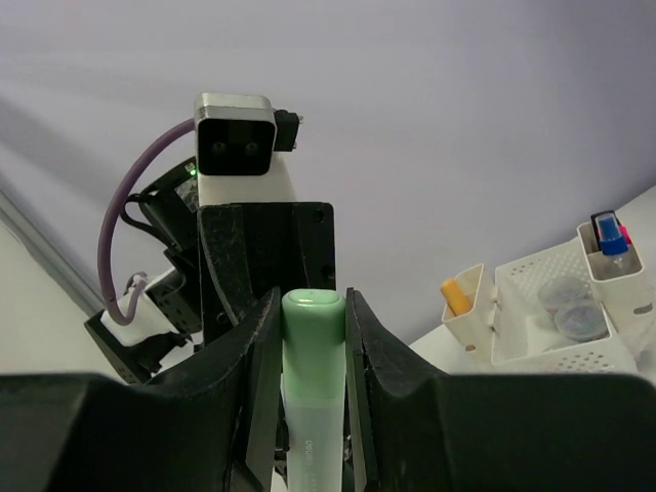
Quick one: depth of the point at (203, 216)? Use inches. 8 in.
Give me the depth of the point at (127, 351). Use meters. 0.50 m.
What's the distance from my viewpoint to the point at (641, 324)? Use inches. 16 in.
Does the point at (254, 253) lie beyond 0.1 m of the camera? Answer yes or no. Yes.
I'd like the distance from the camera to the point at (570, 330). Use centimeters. 49 cm.
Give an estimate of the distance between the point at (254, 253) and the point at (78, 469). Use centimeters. 18 cm.
